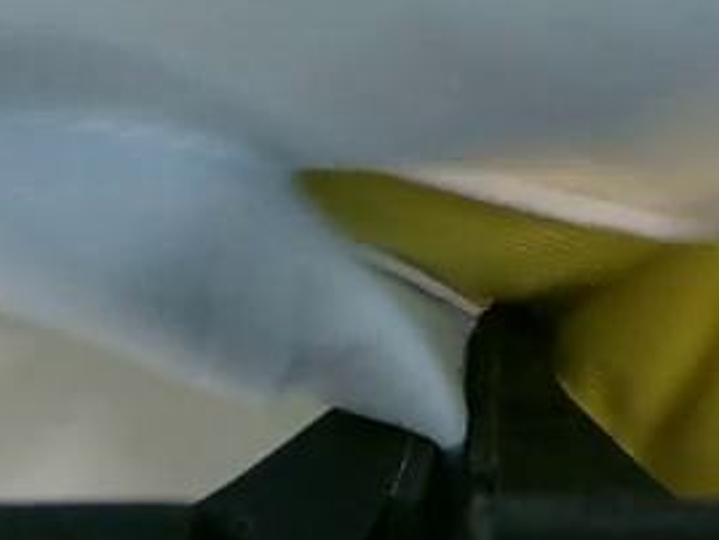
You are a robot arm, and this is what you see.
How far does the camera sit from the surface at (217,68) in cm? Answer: Along the camera's viewing axis, the surface at (217,68) is 12.1 cm out.
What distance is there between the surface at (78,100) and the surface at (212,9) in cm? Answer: From the surface at (78,100) to the surface at (212,9) it is 2.0 cm.
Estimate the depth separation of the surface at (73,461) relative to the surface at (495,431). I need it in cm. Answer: The depth gap between the surface at (495,431) and the farther surface at (73,461) is 5.2 cm.
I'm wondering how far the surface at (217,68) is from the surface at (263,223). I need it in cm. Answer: From the surface at (263,223) to the surface at (217,68) it is 1.9 cm.
